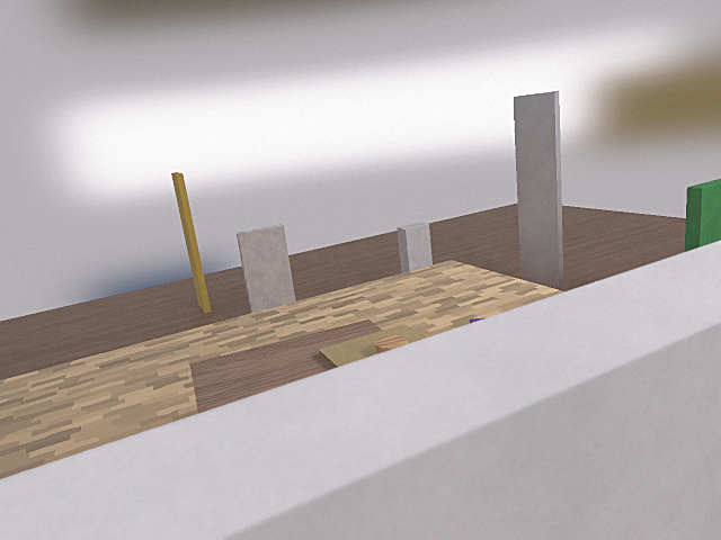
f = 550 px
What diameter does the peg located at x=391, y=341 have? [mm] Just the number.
52
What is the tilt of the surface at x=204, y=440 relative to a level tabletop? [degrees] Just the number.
0
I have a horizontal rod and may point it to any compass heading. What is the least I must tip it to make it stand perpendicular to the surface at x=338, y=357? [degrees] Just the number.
89
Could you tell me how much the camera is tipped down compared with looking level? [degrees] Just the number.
15
